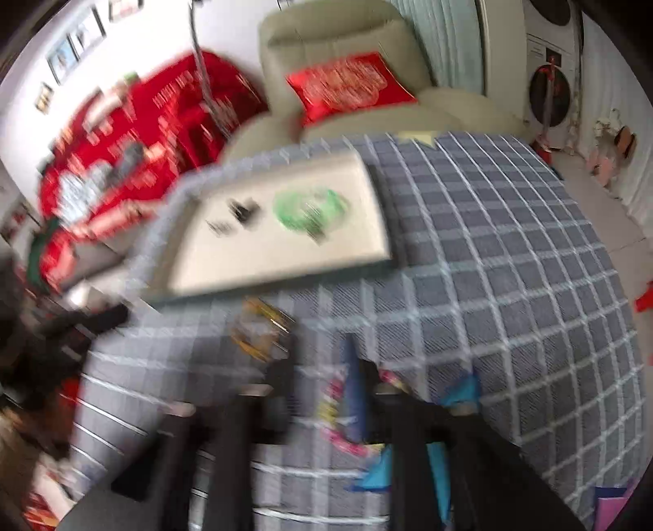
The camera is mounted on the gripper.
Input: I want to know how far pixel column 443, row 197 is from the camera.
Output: Estimated at 27.7 cm.
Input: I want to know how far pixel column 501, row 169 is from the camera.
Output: Estimated at 28.6 cm.
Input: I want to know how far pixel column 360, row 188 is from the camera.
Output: Estimated at 31.5 cm.
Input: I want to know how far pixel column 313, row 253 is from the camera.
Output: Estimated at 26.9 cm.
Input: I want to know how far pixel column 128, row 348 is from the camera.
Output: Estimated at 26.3 cm.
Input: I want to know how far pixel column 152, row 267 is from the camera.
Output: Estimated at 28.3 cm.
